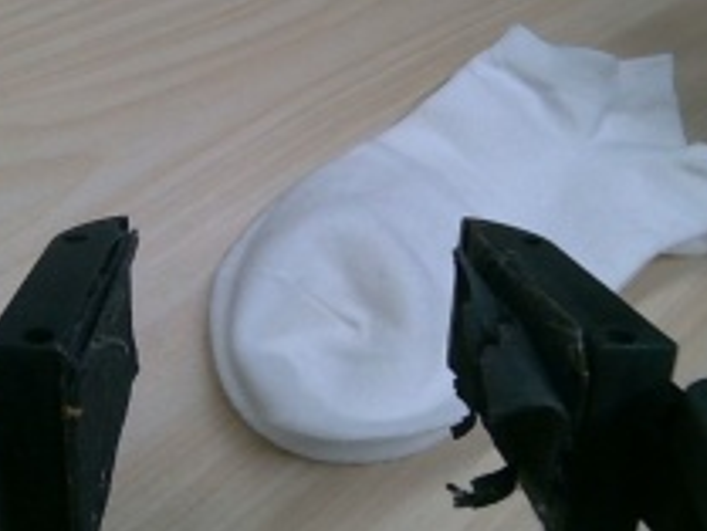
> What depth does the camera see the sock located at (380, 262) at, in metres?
about 0.184 m
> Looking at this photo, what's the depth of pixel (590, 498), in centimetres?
about 8.0 cm
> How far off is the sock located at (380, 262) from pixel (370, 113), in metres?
about 0.073 m
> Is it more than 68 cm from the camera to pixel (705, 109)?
nope
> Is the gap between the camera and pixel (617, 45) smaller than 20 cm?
nope
